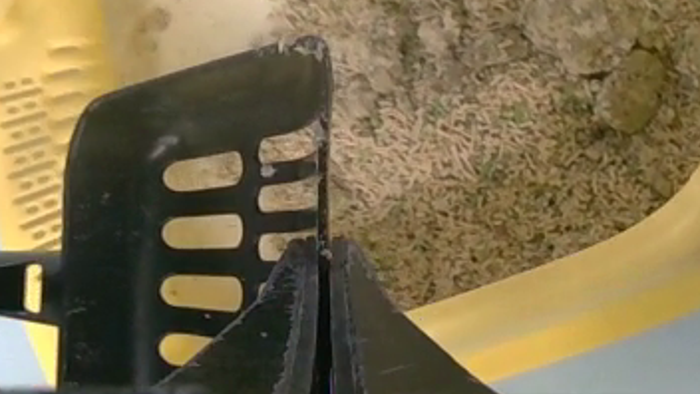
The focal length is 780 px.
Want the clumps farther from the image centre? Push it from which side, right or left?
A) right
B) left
B
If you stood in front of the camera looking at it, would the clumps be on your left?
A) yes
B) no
A
